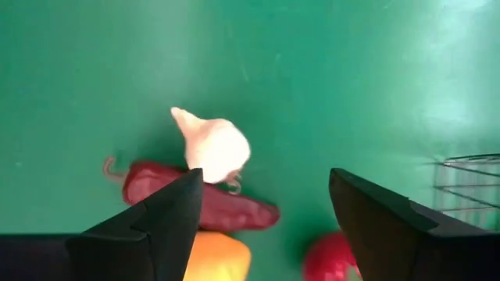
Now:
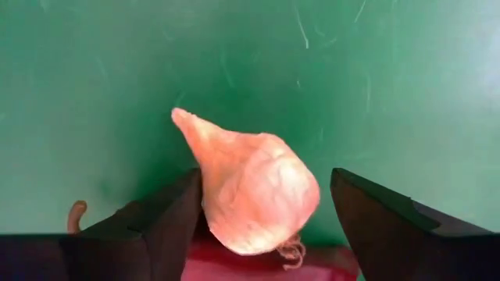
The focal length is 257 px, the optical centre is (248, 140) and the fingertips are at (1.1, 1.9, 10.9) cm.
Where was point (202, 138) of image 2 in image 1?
[187, 123]
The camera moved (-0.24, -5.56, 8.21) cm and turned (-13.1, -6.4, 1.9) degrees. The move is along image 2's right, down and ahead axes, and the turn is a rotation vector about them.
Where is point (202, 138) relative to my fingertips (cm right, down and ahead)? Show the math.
Match in image 1: (187, 123)
Lens distortion: small
With the camera's turn undone = (187, 123) rotated by (13.1, 6.4, -1.9) degrees = (213, 65)
Shift in y = 65 - 138 = -73 px
Pixels from centre = 65 - 140 = -75 px
Depth = (focal length × move down - pixels from centre × move ahead) / shift = (257 × (-5.56) - (-75) × 8.21) / (-73) = (-1428.92 - (-615.75)) / (-73) = -813.17 / (-73) = 11.1 cm
Right of the camera = (x - centre x) × depth / focal length = (202 - 248) × 11.1 / 257 = -2.0 cm
Down from the camera = (y - centre y) × depth / focal length = (138 - 140) × 11.1 / 257 = -0.1 cm
Offset = (right, down, depth) - fingertips = (-2.0, -0.1, 11.1) - (1.1, 1.9, 10.9) = (-3.1, -2.0, 0.2) cm
Between the fingers? maybe
